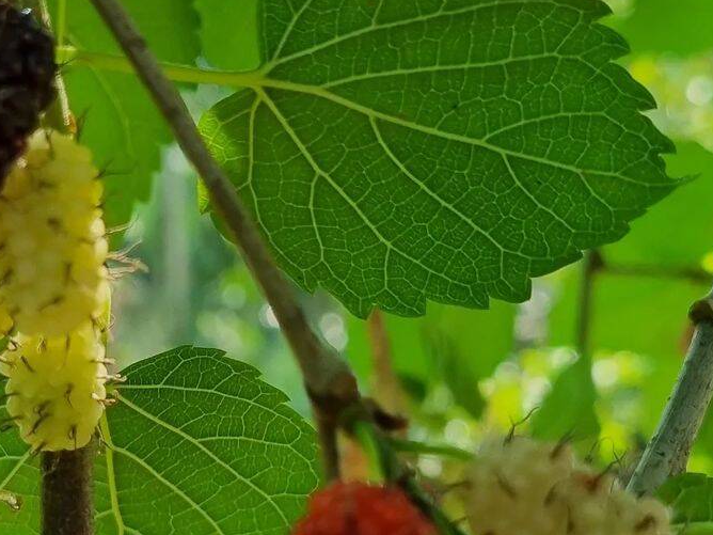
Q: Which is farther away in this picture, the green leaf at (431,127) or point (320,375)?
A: The green leaf at (431,127) is further away.
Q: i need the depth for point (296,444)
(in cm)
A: Close to 25.8 centimeters.
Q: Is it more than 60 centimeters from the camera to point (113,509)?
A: no
